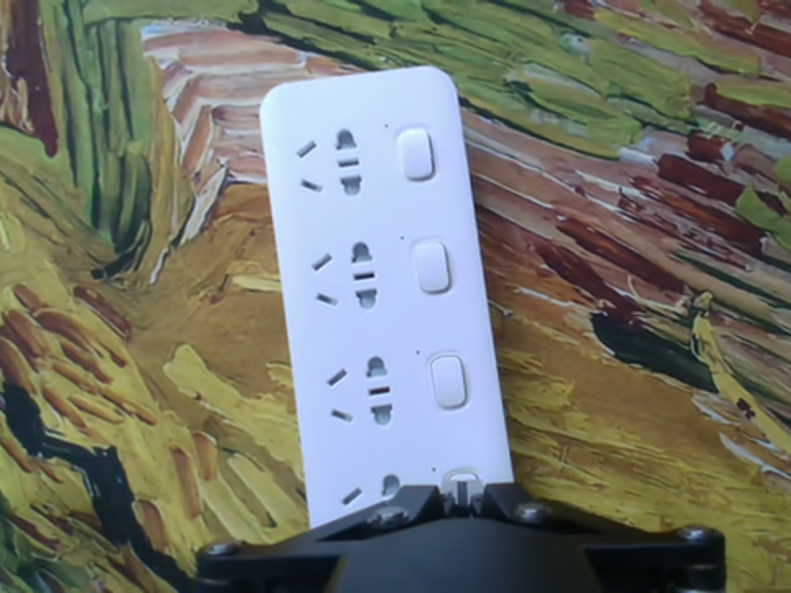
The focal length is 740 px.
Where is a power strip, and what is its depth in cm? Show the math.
Pixel: (401, 425)
Endpoints: (285, 307), (484, 280)
Size in the image = sqrt((484 - 285)^2 + (307 - 280)^2) = 201 px
Physical size: about 7.1 cm
Distance = focal length * physical size / size in the image = 740 * 7.1 / 201 = 26.1 cm
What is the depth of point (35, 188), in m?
0.290
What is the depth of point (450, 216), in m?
0.267
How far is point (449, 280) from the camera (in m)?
0.264
